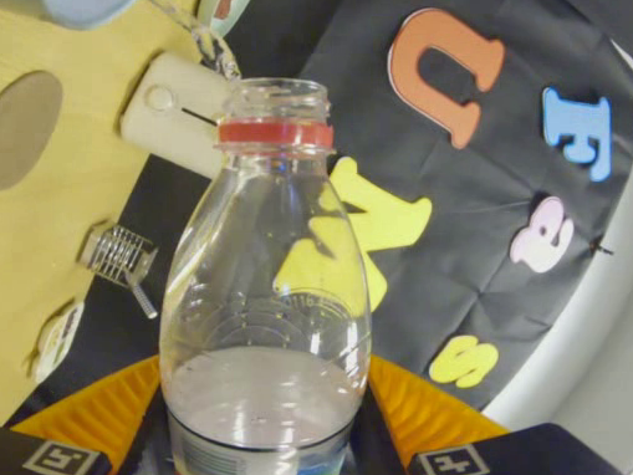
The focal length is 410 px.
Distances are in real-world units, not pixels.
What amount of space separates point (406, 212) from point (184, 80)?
0.644 meters

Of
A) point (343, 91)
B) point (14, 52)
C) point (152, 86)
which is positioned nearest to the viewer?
point (14, 52)

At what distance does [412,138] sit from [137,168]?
585 mm

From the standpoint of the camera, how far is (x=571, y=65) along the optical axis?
3.067ft

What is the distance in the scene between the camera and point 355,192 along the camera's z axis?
0.877 metres

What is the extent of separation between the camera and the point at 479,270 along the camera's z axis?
3.482ft

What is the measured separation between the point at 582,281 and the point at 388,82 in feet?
3.749

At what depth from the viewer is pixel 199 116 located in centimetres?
43.0

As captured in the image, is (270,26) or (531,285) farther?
(531,285)

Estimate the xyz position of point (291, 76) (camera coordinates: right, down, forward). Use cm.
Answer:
(-4.3, -36.7, 75.4)

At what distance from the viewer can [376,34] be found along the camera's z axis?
768 millimetres

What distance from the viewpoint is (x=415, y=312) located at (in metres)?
1.045

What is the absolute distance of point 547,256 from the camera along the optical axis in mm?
1130

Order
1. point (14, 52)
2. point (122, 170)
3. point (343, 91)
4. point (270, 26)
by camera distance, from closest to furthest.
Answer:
point (14, 52), point (122, 170), point (270, 26), point (343, 91)

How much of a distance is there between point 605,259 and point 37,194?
1.736 m

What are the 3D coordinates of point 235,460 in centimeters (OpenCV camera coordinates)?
(-1.9, 7.1, 9.5)

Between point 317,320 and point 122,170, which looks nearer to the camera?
point 317,320

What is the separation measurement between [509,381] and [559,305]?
0.355 m

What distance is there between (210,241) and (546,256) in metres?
1.274

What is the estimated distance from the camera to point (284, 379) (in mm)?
94

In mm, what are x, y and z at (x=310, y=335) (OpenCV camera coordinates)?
(-1, 27, 96)

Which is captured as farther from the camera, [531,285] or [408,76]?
[531,285]

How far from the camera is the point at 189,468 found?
10.3cm
